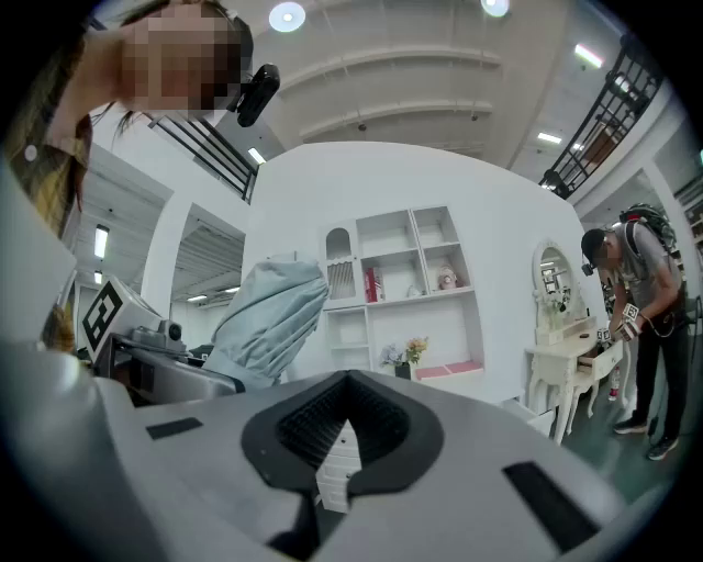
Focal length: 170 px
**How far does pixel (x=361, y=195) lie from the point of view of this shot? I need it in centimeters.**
143.3 centimeters

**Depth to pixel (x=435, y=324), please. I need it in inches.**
43.4 inches

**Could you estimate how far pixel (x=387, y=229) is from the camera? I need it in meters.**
1.305 meters

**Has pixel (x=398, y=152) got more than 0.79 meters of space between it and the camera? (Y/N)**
Y

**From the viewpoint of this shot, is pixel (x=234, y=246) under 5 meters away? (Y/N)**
Y

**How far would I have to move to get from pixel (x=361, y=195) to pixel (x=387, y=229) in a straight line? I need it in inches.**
17.6 inches

